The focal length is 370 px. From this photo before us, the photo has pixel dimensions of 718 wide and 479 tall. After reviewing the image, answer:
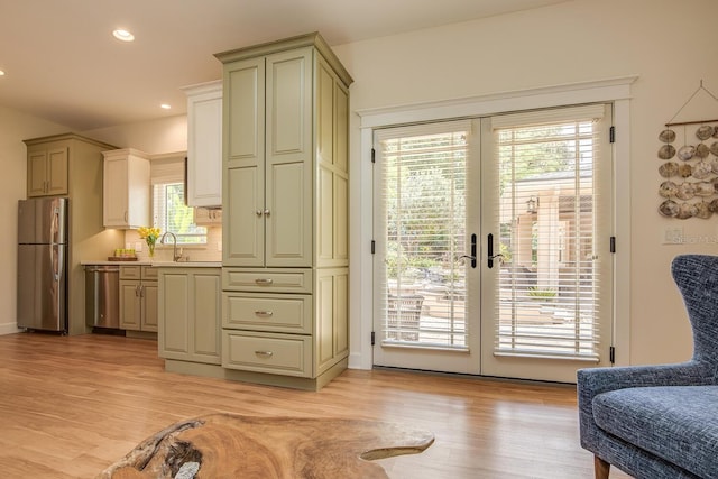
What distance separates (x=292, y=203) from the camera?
2729mm

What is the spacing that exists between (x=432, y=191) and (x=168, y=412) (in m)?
2.42

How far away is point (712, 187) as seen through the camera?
2.46 meters

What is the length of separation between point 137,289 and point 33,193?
2064 millimetres

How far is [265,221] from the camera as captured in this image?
2.79 m

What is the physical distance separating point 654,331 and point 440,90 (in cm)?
237

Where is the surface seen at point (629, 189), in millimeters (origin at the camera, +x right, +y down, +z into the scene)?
(1901, -354, 2598)

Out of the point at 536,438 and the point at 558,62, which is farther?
the point at 558,62

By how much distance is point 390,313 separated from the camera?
314cm

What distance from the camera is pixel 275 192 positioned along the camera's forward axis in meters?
2.78

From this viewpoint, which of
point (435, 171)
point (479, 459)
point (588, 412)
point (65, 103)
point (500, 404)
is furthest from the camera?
point (65, 103)

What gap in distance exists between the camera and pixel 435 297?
3.01 metres

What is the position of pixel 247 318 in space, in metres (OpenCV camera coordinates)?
(-0.85, 0.60, 2.82)

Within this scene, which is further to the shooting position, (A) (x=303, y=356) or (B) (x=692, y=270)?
(A) (x=303, y=356)

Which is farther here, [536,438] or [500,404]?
[500,404]

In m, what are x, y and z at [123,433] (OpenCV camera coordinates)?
(-1.28, 1.06, 2.02)

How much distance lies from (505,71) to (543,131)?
575mm

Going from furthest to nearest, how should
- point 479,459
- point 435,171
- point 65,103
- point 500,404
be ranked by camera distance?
point 65,103, point 435,171, point 500,404, point 479,459

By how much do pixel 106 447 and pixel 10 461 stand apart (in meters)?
0.38

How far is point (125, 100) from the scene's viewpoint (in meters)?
4.49

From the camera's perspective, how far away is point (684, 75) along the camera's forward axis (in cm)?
254

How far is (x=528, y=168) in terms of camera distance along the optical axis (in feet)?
9.21

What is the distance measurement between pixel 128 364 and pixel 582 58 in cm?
453
